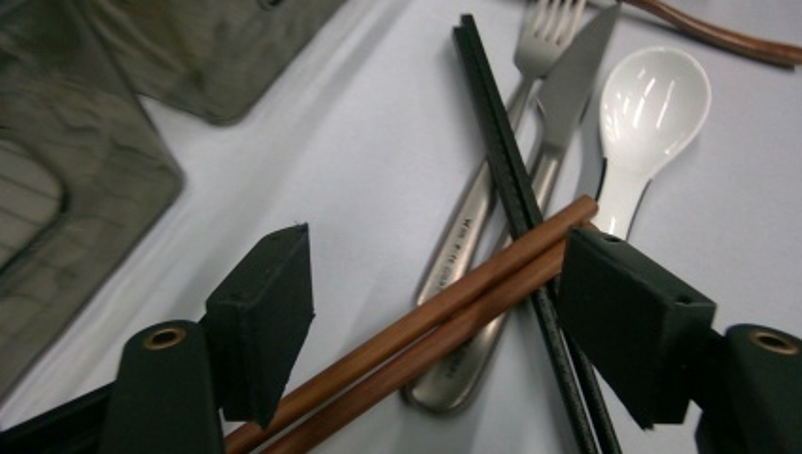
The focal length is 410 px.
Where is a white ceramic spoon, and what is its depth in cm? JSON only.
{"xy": [655, 95], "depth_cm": 17.6}
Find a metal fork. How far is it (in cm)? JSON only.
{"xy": [441, 390], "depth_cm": 11.9}
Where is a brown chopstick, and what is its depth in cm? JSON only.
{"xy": [430, 314], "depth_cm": 11.7}
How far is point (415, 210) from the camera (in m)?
0.155
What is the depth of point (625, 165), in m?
0.157
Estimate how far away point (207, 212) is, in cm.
14.8
